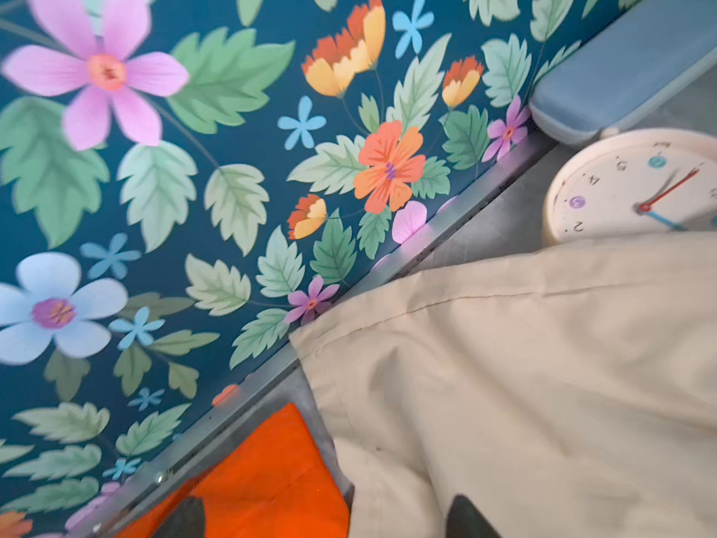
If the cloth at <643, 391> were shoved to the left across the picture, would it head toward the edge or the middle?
The middle

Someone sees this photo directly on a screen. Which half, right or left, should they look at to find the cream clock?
Right

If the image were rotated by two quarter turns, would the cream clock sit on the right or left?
Left

